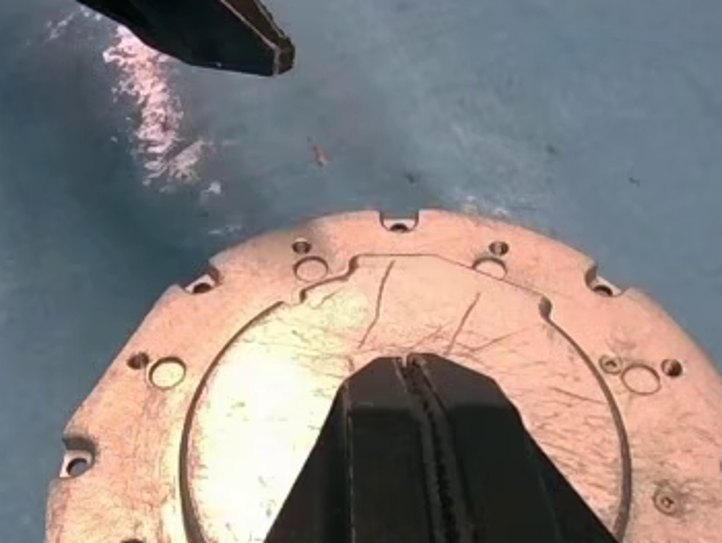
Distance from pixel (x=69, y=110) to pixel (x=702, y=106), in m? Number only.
0.175
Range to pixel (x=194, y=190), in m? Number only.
0.210
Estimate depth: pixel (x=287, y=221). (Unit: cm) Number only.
20.2
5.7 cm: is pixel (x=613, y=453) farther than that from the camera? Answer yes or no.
Yes.
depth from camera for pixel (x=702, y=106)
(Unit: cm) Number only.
22.2
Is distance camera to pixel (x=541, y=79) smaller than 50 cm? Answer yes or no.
Yes.
